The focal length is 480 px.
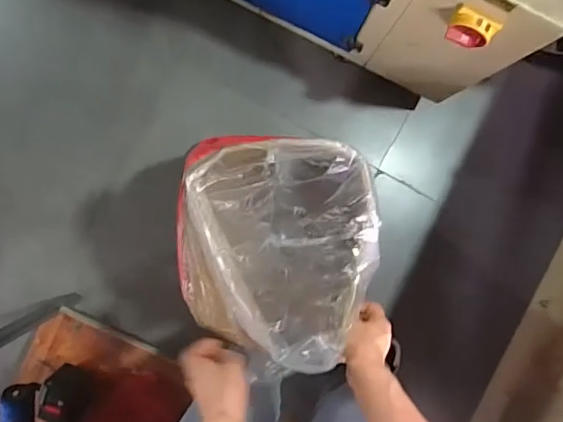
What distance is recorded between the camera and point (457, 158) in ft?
4.27

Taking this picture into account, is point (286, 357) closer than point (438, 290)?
Yes

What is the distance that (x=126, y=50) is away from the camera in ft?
4.26

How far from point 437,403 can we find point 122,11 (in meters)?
1.33

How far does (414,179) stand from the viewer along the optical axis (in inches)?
51.70

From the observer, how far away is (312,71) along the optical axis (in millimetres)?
1275

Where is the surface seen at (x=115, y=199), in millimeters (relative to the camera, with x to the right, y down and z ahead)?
(-443, -26, 1284)

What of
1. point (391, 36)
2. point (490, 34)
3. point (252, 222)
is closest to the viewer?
point (252, 222)

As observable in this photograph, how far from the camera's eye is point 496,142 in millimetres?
1261

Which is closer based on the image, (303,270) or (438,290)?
(303,270)

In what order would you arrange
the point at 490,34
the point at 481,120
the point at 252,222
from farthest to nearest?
1. the point at 481,120
2. the point at 490,34
3. the point at 252,222

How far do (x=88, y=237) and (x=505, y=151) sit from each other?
113.2cm

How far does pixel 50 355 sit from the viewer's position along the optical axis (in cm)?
115.1

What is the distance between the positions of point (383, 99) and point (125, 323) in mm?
938

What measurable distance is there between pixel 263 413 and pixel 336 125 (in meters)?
0.82

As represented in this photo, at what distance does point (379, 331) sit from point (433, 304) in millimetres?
781

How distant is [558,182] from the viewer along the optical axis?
4.368ft

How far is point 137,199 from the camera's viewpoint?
50.77 inches

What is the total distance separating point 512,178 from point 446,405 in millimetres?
625

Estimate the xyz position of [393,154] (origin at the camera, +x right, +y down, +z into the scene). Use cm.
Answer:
(30.3, -14.9, 131.5)

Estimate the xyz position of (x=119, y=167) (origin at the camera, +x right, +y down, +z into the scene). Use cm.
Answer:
(-43.7, -11.2, 130.1)

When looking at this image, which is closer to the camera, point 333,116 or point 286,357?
point 286,357

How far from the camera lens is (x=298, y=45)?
49.44 inches
